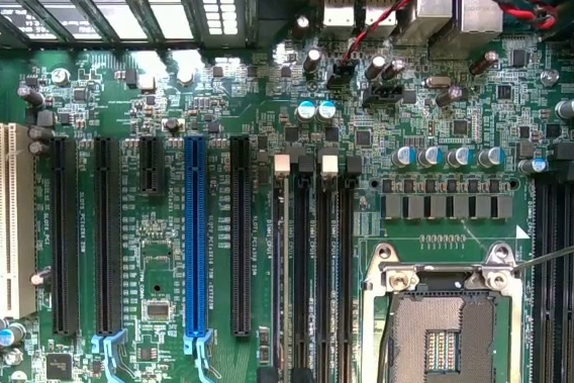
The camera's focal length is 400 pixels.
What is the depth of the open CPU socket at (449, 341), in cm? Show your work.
Physical size ~ 7.8 cm
Edges: (360, 339), (521, 344)
Size in the image = sqrt((521 - 360)**2 + (344 - 339)**2) = 161 px
Distance = focal length * physical size / size in the image = 400 * 7.8 / 161 = 19.4 cm
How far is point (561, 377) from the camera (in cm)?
18.8
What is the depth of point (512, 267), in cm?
18.3
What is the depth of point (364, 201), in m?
0.187
